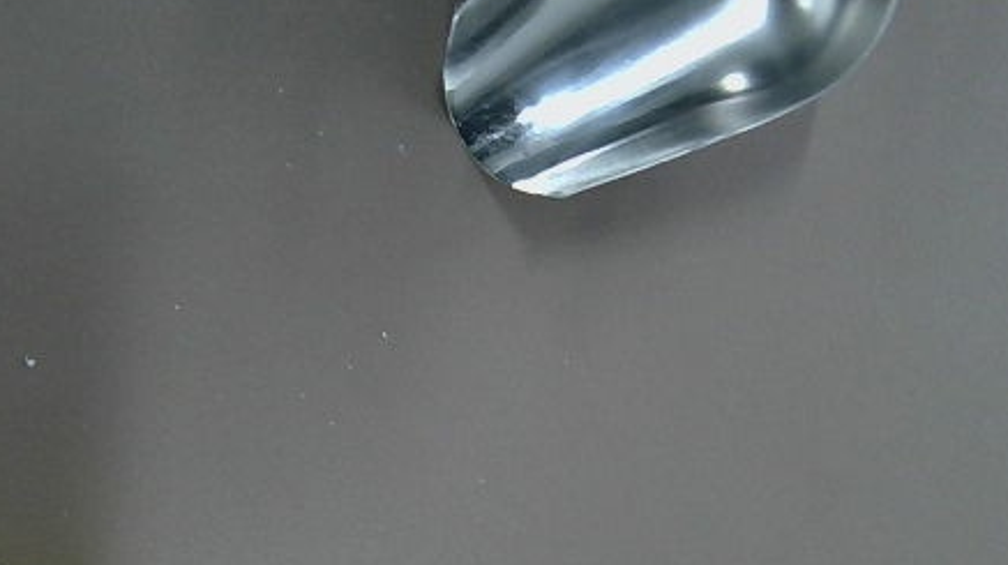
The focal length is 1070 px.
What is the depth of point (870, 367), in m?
0.39
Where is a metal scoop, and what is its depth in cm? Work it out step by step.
Position in the image: (658, 21)
Edge pixels: (448, 42), (875, 42)
Span in the image = 875 − 448 = 427 px
Physical span ≈ 13.5 cm
Depth = focal length × physical span / span in the image = 1070 × 13.5 / 427 = 33.8 cm
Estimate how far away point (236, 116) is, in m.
0.36
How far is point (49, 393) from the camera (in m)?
0.36
